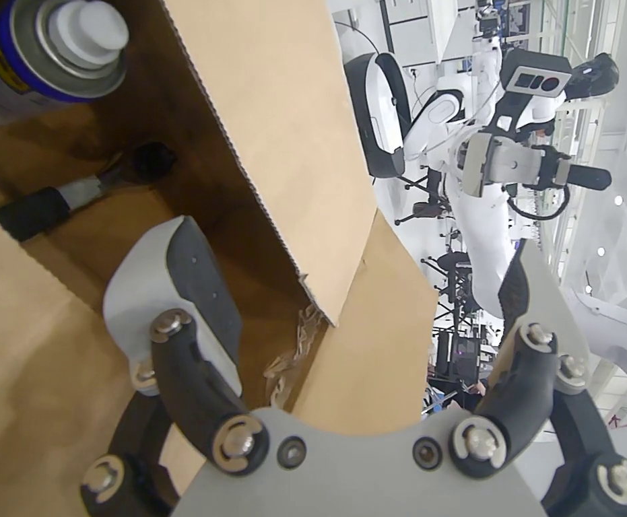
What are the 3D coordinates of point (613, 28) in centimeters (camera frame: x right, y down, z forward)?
(561.0, -432.4, 463.1)

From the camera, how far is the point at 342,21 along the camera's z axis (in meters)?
1.827

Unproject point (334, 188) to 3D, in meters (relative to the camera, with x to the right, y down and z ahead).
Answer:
(0.013, -0.042, 0.193)

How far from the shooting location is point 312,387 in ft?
0.571

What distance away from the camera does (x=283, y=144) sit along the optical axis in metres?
0.146

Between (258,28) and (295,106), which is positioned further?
(295,106)

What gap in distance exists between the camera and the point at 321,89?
0.173 m

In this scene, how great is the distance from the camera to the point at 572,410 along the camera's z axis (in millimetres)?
67

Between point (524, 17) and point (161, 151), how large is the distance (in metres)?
8.080

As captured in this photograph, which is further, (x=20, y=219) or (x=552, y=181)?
(x=552, y=181)

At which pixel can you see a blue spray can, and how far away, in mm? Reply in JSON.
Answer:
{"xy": [36, 53], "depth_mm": 113}

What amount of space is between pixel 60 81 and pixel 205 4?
6.4 centimetres

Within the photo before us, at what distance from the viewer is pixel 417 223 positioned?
154.41 inches

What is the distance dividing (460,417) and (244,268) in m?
0.201

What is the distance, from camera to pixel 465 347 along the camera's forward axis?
4.177 metres

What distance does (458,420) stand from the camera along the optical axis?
0.064 m

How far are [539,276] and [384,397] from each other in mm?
154

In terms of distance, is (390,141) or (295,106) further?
(390,141)
